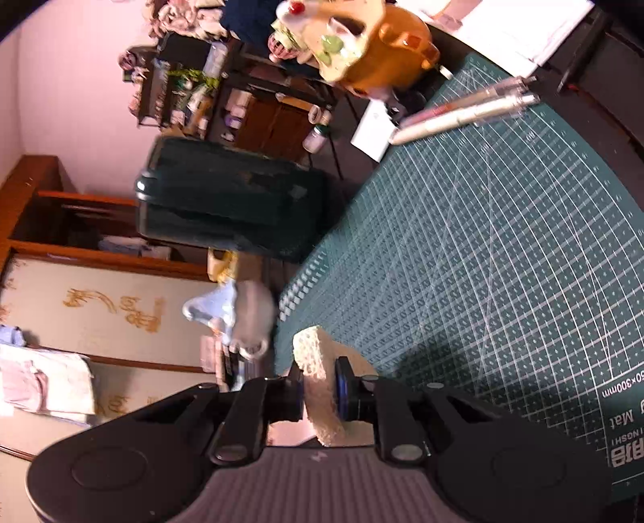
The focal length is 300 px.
1. the depth at the point at 92,248? Use m. Just the number.
2.32
2. Of the point at 188,259 and the point at 254,99, which one is farther from the camera?
point at 188,259
3. I want to know how far the point at 506,150 is from the camera. Use m. Just the number.
0.14
4. How far from the camera would you say the point at 107,186 is? Use m. Just the number.
2.12
5. Which has more distance from the camera: the point at 96,374 or the point at 433,353?
point at 96,374
